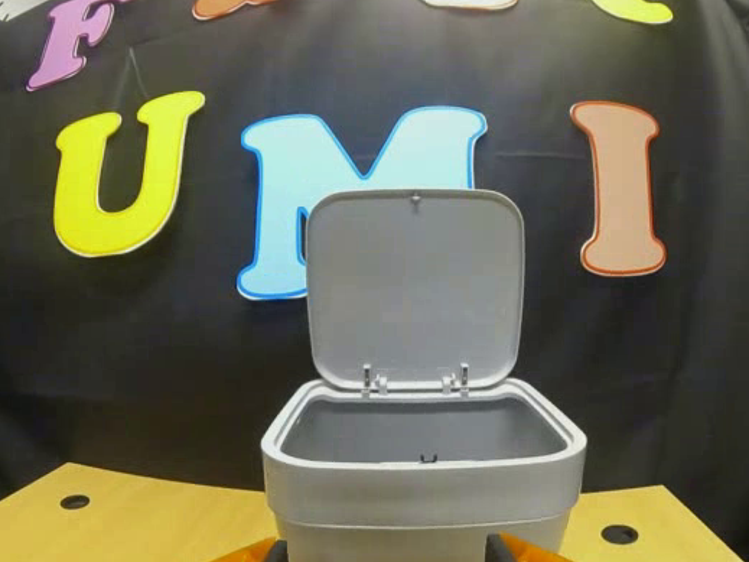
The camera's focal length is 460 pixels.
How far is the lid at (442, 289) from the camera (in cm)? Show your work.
Real span ≈ 18.8 cm
Edges: (308, 289), (521, 289)
Apparent span = 521 - 308 = 213 px
Depth = focal length · real span / apparent span = 460 · 18.8 / 213 = 40.6 cm
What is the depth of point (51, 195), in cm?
61.0
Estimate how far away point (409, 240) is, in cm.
38.1
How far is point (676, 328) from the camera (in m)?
0.620
